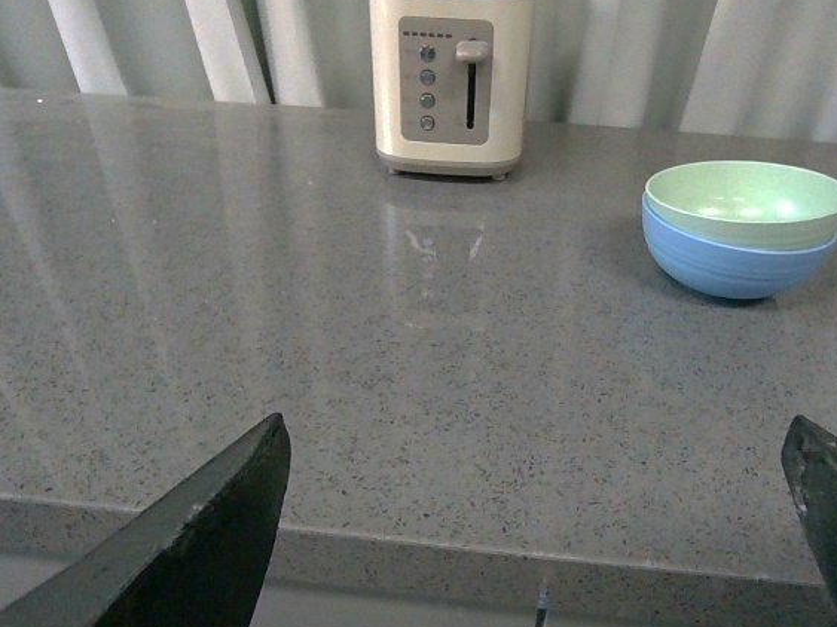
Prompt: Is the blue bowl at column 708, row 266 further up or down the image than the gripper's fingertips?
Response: up

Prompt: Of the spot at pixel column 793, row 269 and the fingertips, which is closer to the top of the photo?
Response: the spot at pixel column 793, row 269

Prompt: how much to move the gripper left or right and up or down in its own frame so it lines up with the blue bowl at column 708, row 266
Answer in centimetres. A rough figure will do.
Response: 15 to the right and 10 down

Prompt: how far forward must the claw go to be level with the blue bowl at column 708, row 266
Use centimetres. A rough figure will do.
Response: 28

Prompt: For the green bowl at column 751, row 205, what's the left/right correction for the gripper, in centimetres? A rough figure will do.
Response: 21 to the right

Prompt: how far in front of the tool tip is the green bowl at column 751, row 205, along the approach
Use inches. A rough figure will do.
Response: 14

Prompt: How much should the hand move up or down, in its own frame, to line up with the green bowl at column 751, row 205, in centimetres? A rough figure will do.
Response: 9 down

